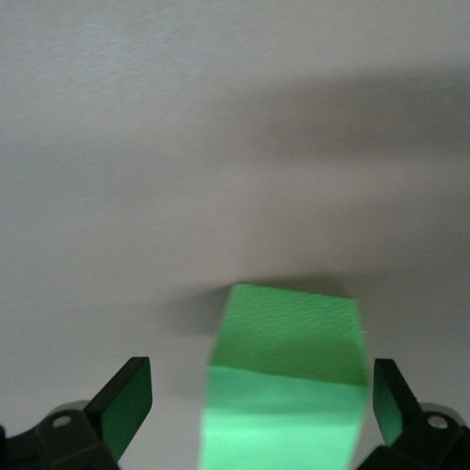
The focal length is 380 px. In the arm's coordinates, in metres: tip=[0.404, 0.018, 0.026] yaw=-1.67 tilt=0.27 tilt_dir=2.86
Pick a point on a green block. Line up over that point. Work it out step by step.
Green block: at (285, 387)
Where the gripper would land: (262, 382)
Gap right in the image: about 0.012 m
Gap up in the image: about 0.021 m
Image right, in the arm's axes = (cos(yaw), sin(yaw)) = (cos(-1.67), sin(-1.67)) = (-0.099, -0.995)
Image up, in the arm's axes = (-sin(yaw), cos(yaw)) = (0.995, -0.099)
Move = gap right * image right + gap up * image up = 0.012 * (-0.099, -0.995) + 0.021 * (0.995, -0.099) = (0.020, -0.014) m
Goal = tip + move = (0.404, 0.018) + (0.020, -0.014) = (0.424, 0.004) m
Distance to move = sqrt(0.020^2 + (-0.014)^2) = 0.024 m
Lined up to begin with (within 0.02 m)? 0.024 >= 0.02, so no
